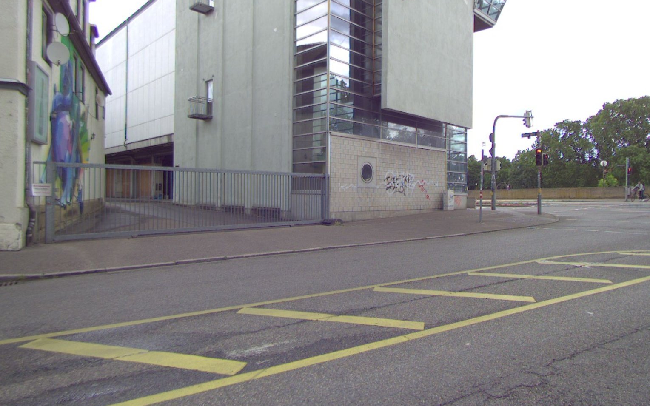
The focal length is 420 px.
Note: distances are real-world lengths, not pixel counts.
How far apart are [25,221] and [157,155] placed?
31.3 m

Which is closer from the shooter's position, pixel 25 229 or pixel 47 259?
pixel 47 259

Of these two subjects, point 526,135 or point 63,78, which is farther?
point 526,135

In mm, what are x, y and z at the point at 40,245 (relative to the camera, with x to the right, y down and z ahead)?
(-6657, 944, 9935)

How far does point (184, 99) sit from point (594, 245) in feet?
77.1

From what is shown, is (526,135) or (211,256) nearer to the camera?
(211,256)

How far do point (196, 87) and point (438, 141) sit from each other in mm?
14851

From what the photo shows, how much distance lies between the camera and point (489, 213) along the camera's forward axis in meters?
19.6

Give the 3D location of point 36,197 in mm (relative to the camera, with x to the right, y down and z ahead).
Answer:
(-7770, -148, 11384)

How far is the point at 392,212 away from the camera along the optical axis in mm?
20306

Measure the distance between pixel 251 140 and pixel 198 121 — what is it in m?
5.83

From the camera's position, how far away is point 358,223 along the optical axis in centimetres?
1583

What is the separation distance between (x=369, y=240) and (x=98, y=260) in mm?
6727

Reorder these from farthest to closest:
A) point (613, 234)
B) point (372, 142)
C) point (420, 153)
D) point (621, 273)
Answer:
point (420, 153) → point (372, 142) → point (613, 234) → point (621, 273)

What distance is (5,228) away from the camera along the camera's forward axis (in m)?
9.40

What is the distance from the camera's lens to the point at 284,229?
45.2ft

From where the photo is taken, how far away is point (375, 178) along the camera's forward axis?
19.8m

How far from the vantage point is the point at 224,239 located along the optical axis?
38.3 ft

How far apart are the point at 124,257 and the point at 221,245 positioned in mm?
2245

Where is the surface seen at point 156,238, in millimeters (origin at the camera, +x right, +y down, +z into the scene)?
(-4551, 917, 11408)

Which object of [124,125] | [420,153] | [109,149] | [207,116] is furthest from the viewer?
[109,149]

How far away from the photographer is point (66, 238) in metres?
11.0

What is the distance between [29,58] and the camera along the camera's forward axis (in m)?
10.2
